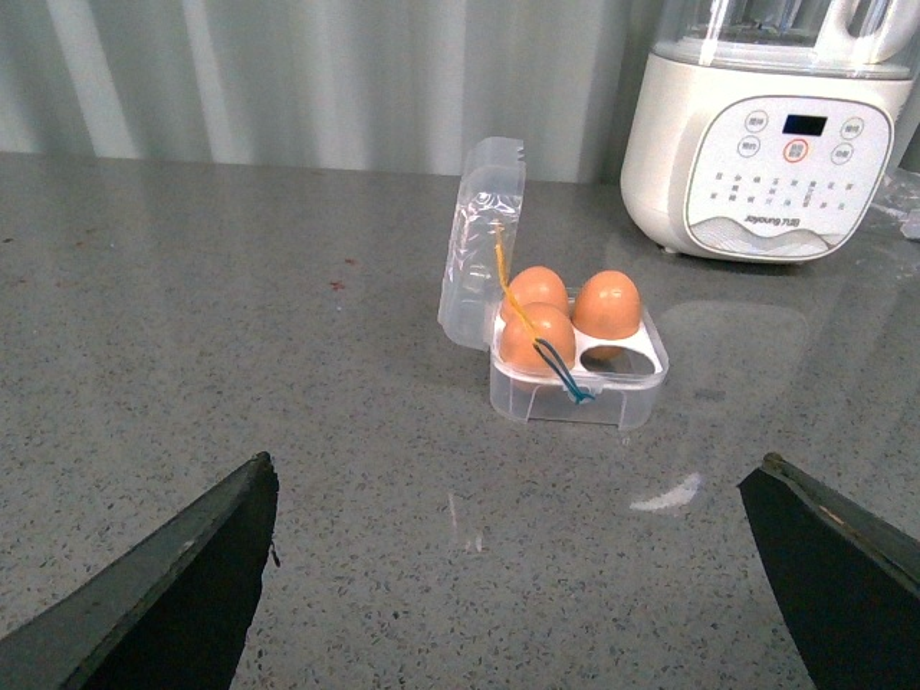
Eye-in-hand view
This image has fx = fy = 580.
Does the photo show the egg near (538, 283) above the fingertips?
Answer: yes
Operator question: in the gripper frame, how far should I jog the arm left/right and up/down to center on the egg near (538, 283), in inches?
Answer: 1.6 to the right / 2.7 down
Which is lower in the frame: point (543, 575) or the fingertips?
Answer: point (543, 575)
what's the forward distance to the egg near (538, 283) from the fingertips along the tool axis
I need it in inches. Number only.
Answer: 9.6
